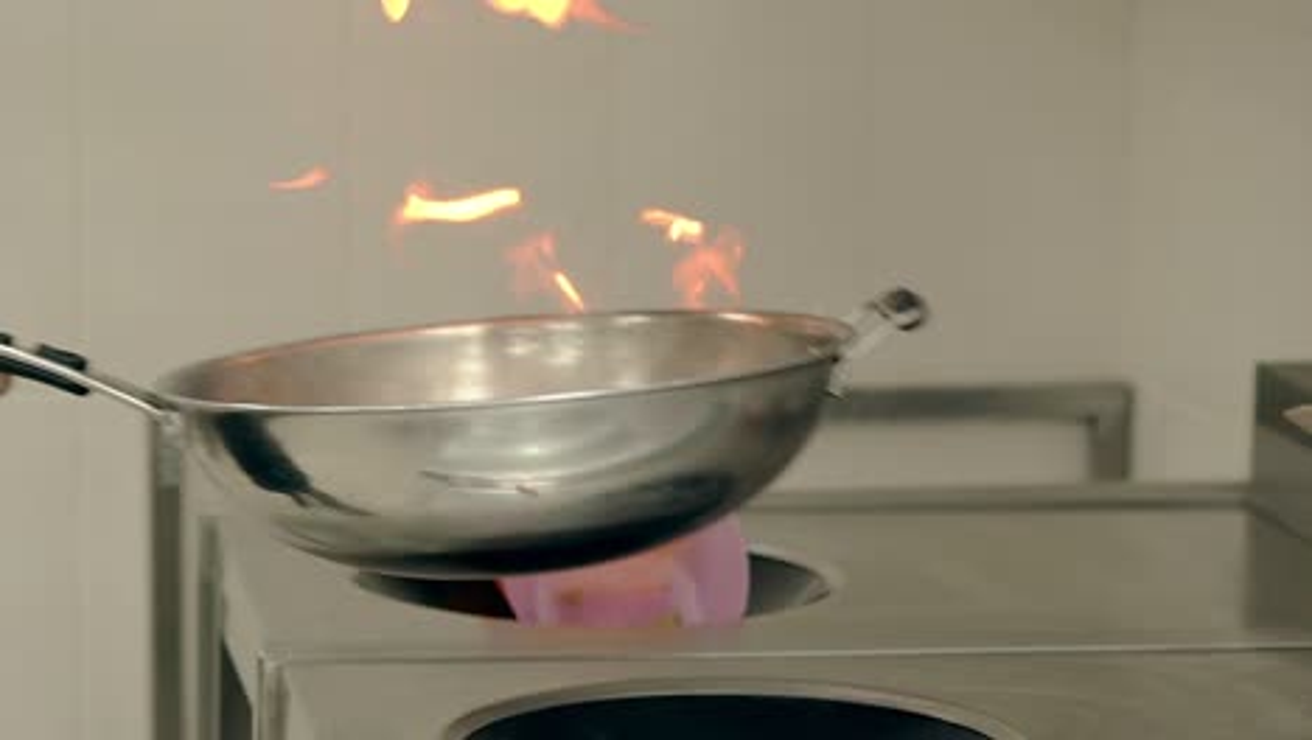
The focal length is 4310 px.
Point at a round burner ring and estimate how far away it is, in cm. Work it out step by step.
Pixel: (492, 604)
Opposite edges: (363, 587), (839, 581)
Apparent size = sqrt((839 - 363)**2 + (587 - 581)**2) = 476 px
Physical size ~ 26.4 cm
Distance = focal length * physical size / apparent size = 4310 * 26.4 / 476 = 239.0 cm
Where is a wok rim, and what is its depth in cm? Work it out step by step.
Pixel: (492, 405)
Opposite edges: (155, 388), (856, 332)
Apparent size = sqrt((856 - 155)**2 + (388 - 332)**2) = 703 px
Physical size ~ 35.2 cm
Distance = focal length * physical size / apparent size = 4310 * 35.2 / 703 = 215.8 cm
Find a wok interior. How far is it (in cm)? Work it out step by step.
Pixel: (508, 357)
Opposite edges: (161, 385), (845, 334)
Apparent size = sqrt((845 - 161)**2 + (385 - 334)**2) = 686 px
Physical size ~ 36.0 cm
Distance = focal length * physical size / apparent size = 4310 * 36.0 / 686 = 226.2 cm
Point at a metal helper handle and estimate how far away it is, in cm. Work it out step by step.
Pixel: (878, 329)
Opposite edges: (831, 379), (915, 292)
Apparent size = sqrt((915 - 831)**2 + (379 - 292)**2) = 121 px
Physical size ~ 6.2 cm
Distance = focal length * physical size / apparent size = 4310 * 6.2 / 121 = 220.8 cm
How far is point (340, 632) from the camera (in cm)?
216.3
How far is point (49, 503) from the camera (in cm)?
275.7
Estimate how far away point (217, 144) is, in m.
2.733
